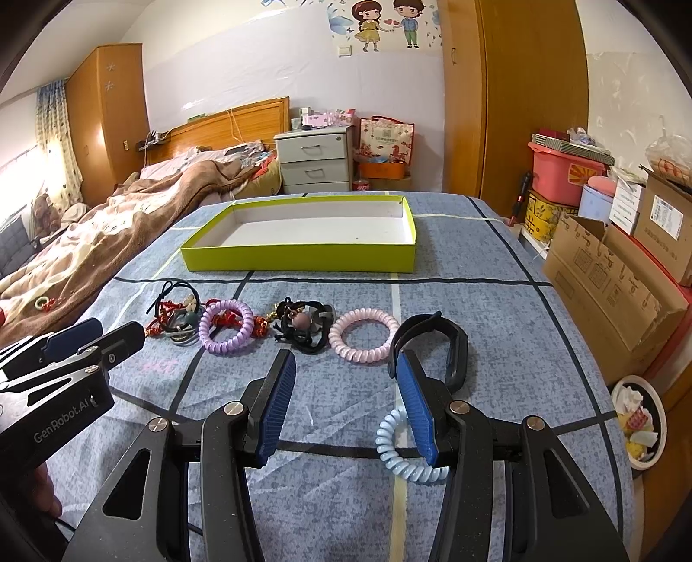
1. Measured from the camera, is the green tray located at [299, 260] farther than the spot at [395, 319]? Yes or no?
yes
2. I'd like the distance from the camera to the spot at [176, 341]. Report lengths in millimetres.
roughly 203 millimetres
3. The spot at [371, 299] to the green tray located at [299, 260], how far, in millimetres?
roughly 86 millimetres
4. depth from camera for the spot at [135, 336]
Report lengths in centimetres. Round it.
roughly 13 centimetres
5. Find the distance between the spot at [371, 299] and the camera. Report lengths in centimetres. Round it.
roughly 24 centimetres
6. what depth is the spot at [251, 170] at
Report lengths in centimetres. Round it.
roughly 123 centimetres
